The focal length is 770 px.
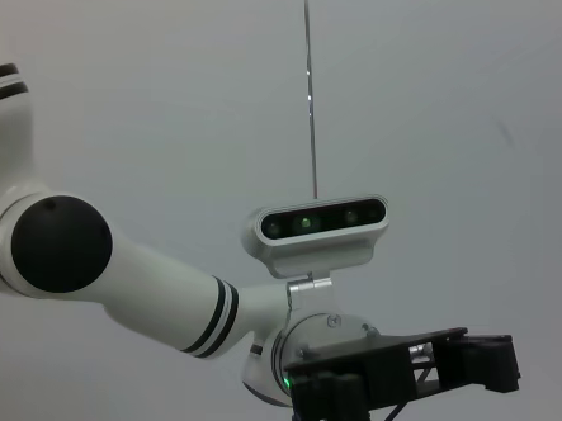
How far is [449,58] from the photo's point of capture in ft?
3.040

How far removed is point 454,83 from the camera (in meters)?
0.926

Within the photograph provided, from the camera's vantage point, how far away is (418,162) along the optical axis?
0.918 m

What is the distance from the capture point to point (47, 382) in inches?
34.18

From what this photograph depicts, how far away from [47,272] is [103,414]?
424mm

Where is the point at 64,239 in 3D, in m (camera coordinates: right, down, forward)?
(-0.134, 0.017, 0.491)

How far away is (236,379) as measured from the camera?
88.2 centimetres

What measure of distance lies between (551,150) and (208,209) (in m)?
0.425

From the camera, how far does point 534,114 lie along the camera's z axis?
3.052ft

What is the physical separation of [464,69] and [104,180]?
44.9cm

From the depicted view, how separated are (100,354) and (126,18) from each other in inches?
15.01

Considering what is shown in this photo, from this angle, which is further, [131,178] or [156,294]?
[131,178]

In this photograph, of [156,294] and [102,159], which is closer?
[156,294]

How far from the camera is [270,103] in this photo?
2.975 ft

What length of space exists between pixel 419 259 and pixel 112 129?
38.7cm

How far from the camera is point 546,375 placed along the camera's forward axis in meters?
0.912

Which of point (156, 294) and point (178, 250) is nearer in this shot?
point (156, 294)

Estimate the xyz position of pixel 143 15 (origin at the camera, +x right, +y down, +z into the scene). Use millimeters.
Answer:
(-158, -226, 899)

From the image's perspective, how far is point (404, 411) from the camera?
2.945ft

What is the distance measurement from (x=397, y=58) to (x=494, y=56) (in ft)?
0.400

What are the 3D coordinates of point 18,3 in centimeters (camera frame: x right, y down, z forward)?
(-29.5, -23.5, 88.8)
